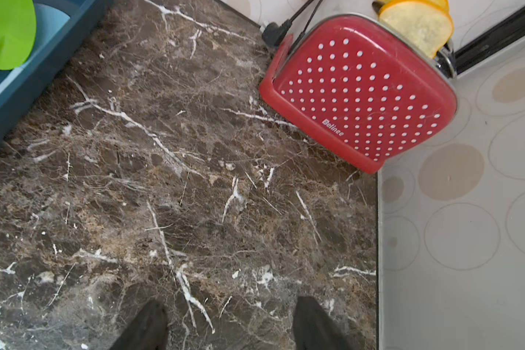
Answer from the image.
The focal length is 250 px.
Please estimate the real-world length of the red polka-dot toaster at (356, 89), taking its longest visible dimension. Use m. No need to be exact. Just the number. -> 0.30
Tell me how far into the scene the red polka-dot toaster at (356, 89) sits, measured from the camera. Use m. No need to be exact. Just the number. -> 0.36
